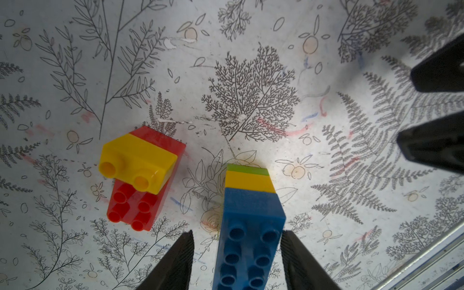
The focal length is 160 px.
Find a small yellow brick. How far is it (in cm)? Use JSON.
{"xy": [248, 182], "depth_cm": 10.4}
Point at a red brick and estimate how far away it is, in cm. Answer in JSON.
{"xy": [135, 208], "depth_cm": 11.2}
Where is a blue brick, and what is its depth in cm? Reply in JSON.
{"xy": [251, 225], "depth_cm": 8.0}
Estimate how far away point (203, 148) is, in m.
0.120
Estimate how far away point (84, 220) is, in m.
0.140
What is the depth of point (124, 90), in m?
0.107
